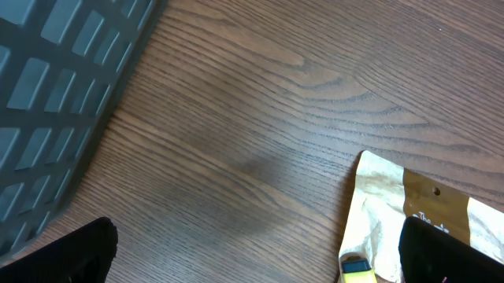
Q: Distance from the jaw tips to the beige pouch at x=396, y=195 along the approach axis?
1: 112 mm 2: 48 mm 3: 73 mm
A: 1
Q: Looking at the gripper, is the beige pouch at x=396, y=195 off to its left or its right?
1: right 2: left
A: 1
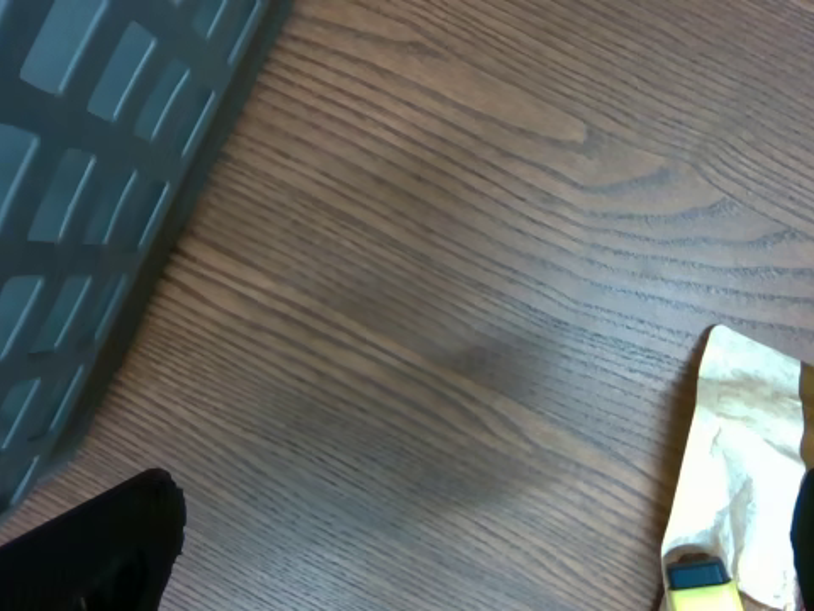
Q: Distance from the jaw tips to the beige pouch at x=789, y=421 along the approach axis?
1: 245 mm 2: 51 mm 3: 535 mm 4: 112 mm
A: 4
Q: Looking at the gripper, is the beige pouch at x=789, y=421 off to its left or its right?
1: left 2: right
A: 2
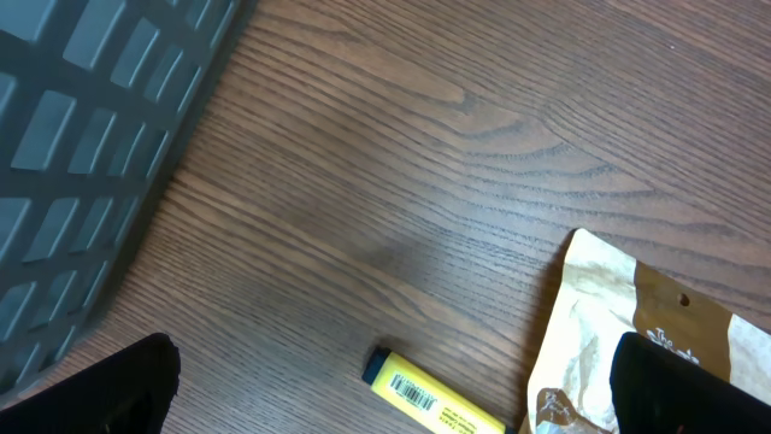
Q: Distance from the jaw tips to the yellow highlighter at x=411, y=389 along the approach axis?
1: 41 mm 2: 87 mm
A: 2
Q: Looking at the gripper, is the yellow highlighter at x=411, y=389 off to its left or its right?
1: right 2: left
A: 1
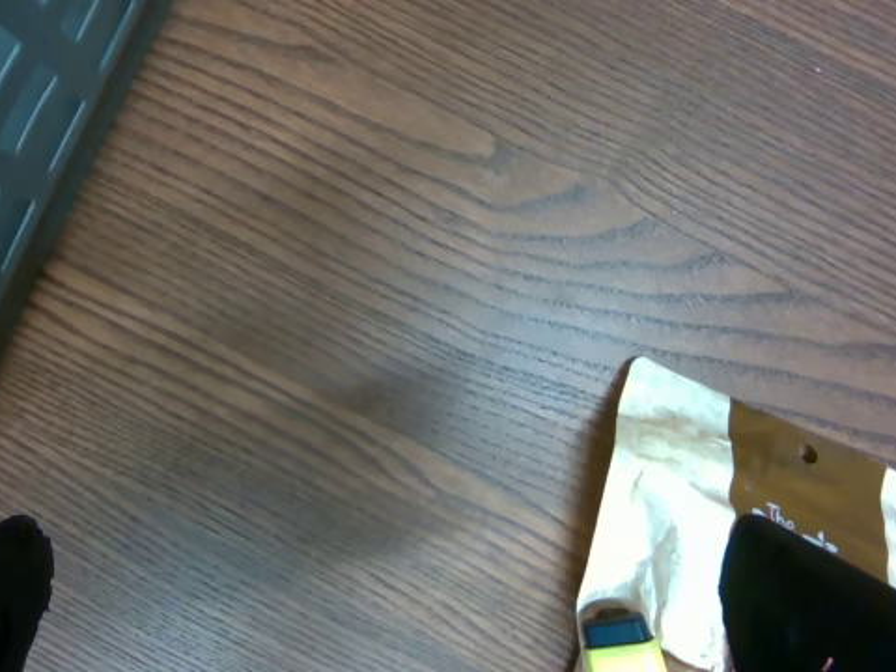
Q: Distance from the jaw tips to the beige pouch at x=714, y=463 along the approach axis?
1: 112 mm 2: 174 mm
A: 1
Q: Looking at the gripper, is the beige pouch at x=714, y=463 off to its left or its right?
1: right 2: left
A: 1
